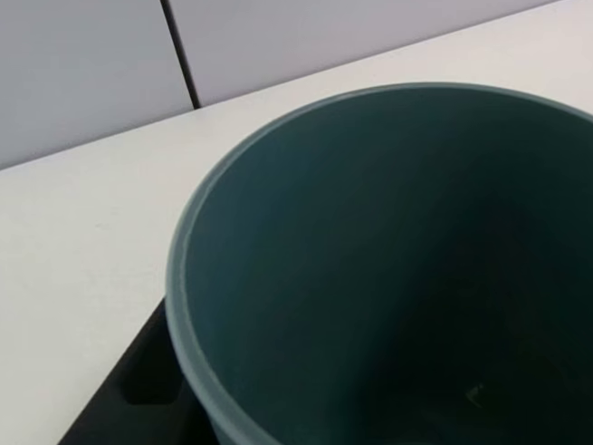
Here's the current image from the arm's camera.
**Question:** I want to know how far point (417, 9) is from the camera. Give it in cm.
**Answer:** 33.5 cm.

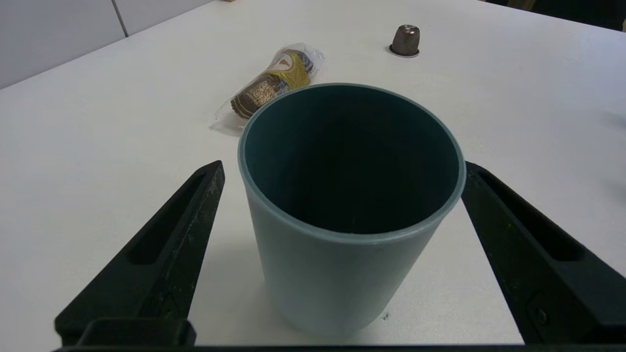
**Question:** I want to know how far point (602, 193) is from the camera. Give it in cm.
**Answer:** 23.1 cm.

